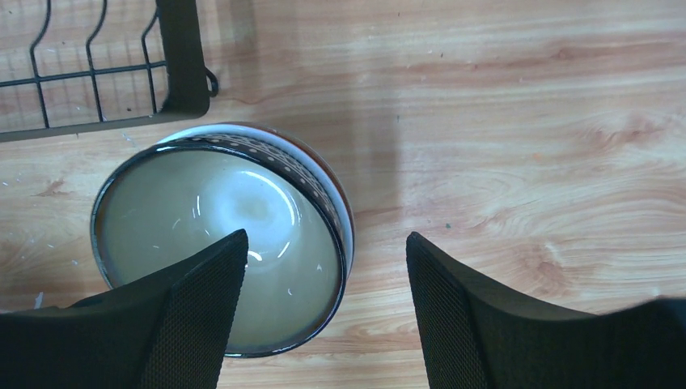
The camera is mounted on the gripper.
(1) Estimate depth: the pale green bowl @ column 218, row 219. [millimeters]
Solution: 193
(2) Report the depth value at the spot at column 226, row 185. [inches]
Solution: 7.3
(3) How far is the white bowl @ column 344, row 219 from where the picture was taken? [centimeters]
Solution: 15.8
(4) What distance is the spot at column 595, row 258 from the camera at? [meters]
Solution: 0.241
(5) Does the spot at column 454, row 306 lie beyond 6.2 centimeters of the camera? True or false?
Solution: True.
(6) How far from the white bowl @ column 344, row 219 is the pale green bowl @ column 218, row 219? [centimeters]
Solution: 7.8
